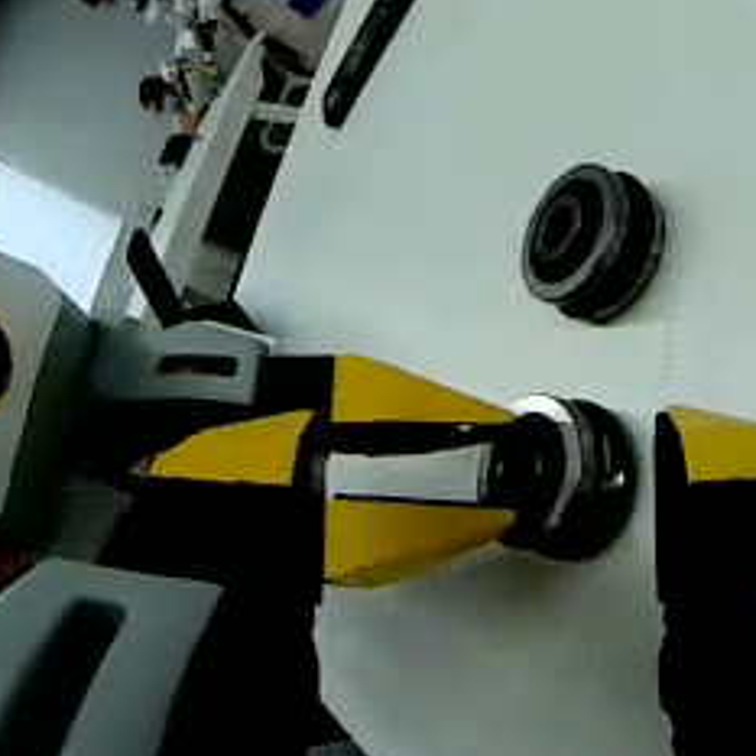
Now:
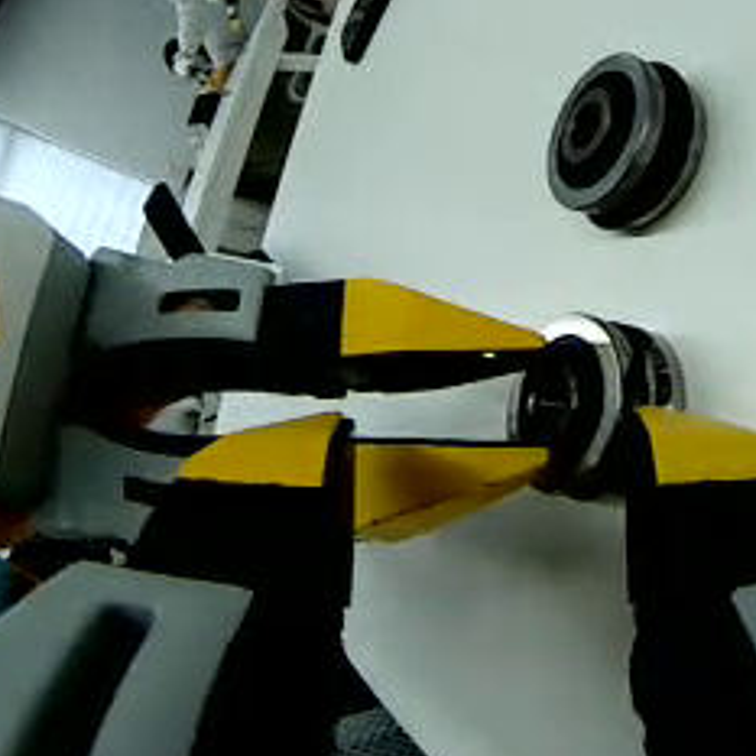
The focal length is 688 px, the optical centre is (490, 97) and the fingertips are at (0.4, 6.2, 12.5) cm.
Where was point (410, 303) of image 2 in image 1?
[394, 379]
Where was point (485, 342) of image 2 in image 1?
[460, 416]
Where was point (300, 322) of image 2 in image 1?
[298, 395]
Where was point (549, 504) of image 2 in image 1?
[513, 558]
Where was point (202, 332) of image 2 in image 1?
[199, 394]
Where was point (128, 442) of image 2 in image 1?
[123, 488]
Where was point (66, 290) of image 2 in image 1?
[69, 346]
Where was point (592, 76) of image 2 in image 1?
[564, 182]
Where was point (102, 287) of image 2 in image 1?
[103, 345]
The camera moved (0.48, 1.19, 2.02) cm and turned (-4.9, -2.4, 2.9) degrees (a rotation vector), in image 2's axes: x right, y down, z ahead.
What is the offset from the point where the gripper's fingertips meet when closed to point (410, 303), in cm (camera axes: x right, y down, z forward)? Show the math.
Match in image 1: (394, 379)
Lens distortion: too large to triangulate
Depth ≈ 15.2 cm
Right of the camera ≈ -1.8 cm
Down from the camera ≈ 4.7 cm
From the fingertips = (right, down, depth) − fingertips = (-1.8, 4.7, 15.2) − (0.4, 6.2, 12.5) = (-2.2, -1.5, 2.7) cm
Would closing now pinch that exact spot? no
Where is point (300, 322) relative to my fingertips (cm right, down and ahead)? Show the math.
Match in image 1: (298, 395)
Lens distortion: too large to triangulate
Depth ≈ 15.2 cm
Right of the camera ≈ -4.5 cm
Down from the camera ≈ 5.3 cm
From the fingertips = (right, down, depth) − fingertips = (-4.5, 5.3, 15.2) − (0.4, 6.2, 12.5) = (-4.9, -0.9, 2.7) cm
Would closing now pinch that exact spot? no
